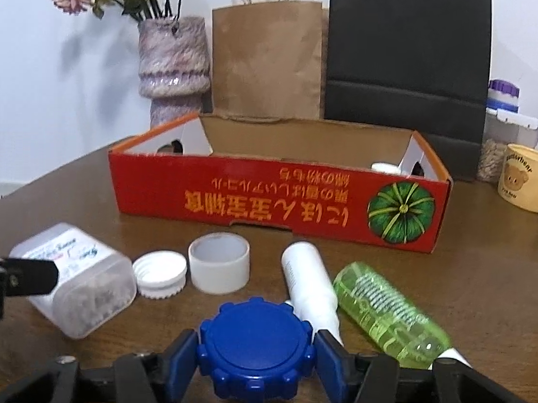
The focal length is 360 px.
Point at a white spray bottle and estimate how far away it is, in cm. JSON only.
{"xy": [309, 285], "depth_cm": 22.4}
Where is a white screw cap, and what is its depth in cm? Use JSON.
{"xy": [161, 273], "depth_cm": 25.2}
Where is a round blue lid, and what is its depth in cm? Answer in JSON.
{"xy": [255, 350], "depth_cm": 13.6}
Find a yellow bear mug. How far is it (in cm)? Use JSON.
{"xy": [532, 183], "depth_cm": 39.0}
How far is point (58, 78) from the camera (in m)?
0.755
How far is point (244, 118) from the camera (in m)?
0.514
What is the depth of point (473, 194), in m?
0.447
